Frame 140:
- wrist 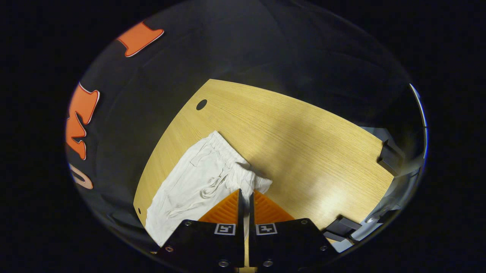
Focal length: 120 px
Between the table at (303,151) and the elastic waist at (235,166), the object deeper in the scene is the table.
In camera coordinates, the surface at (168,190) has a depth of 12 inches.
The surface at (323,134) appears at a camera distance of 8 inches.
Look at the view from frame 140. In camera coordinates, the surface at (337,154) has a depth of 7 inches.
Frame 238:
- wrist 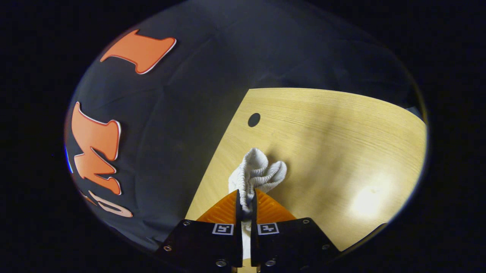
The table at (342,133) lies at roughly 7 inches from the camera.
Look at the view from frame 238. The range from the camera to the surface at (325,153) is 7 inches.
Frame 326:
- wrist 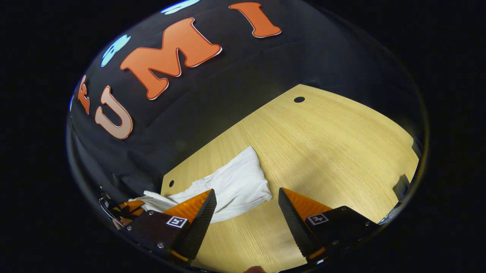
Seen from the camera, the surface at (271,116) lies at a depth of 20 inches.
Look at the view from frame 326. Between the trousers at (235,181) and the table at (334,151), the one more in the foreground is the table.
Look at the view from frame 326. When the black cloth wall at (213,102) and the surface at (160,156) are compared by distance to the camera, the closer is the black cloth wall at (213,102).
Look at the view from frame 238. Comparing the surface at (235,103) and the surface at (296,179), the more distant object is the surface at (235,103).
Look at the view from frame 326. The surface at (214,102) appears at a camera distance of 19 inches.
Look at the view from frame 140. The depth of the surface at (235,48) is 17 inches.
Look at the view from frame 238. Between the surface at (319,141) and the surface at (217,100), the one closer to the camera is the surface at (319,141).
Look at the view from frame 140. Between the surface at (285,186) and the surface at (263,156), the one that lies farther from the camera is the surface at (263,156).
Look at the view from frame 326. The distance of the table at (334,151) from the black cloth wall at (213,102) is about 19 inches.
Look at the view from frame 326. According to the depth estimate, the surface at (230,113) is 22 inches from the camera.
